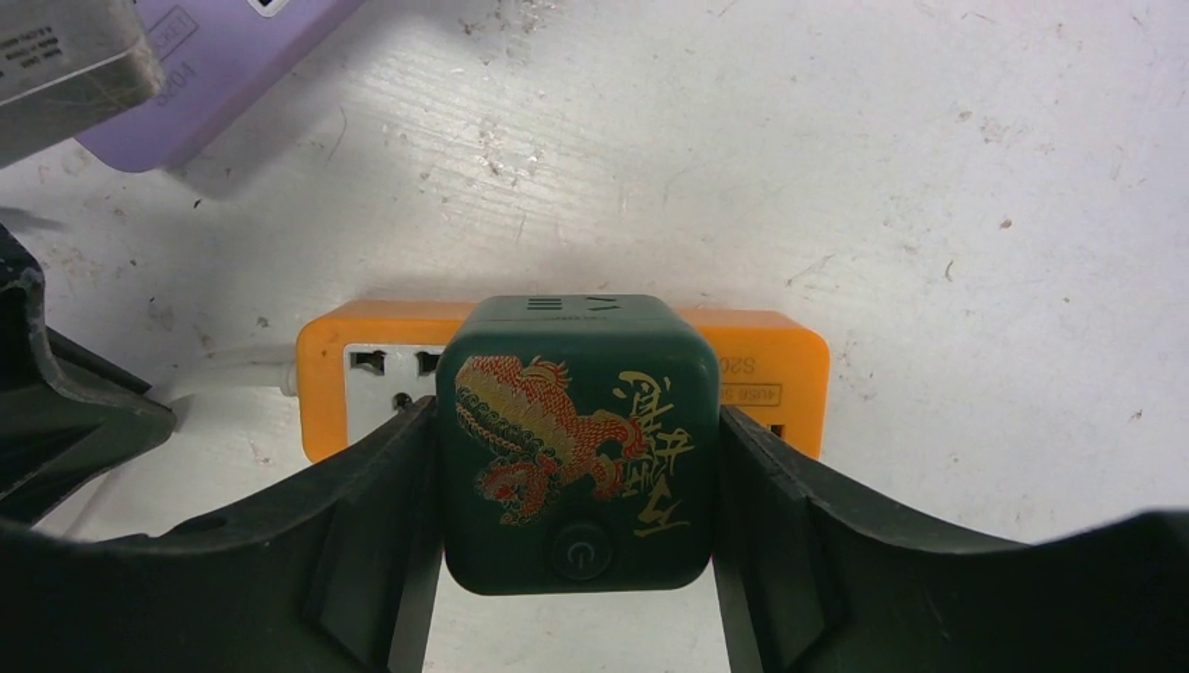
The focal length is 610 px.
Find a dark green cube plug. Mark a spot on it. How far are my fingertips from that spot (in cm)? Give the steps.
Where the fingertips would meet: at (577, 410), depth ≈ 14.9 cm
Dark green cube plug: at (575, 375), depth ≈ 11.3 cm
Ahead = object depth - fingertip depth = 11.3 - 14.9 = -3.6 cm
Right of the fingertips ≈ 0.0 cm
Down from the fingertips ≈ -1.1 cm
Distance = sqrt(ahead^2 + right^2 + down^2) = sqrt((-3.6)^2 + 0.0^2 + (-1.1)^2) = 3.8 cm
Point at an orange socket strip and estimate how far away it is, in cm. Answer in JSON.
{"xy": [774, 356], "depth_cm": 17.9}
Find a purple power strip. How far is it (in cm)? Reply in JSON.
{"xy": [229, 42], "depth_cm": 16.9}
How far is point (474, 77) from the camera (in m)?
0.207
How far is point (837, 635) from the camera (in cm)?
6.8
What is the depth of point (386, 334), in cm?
17.7
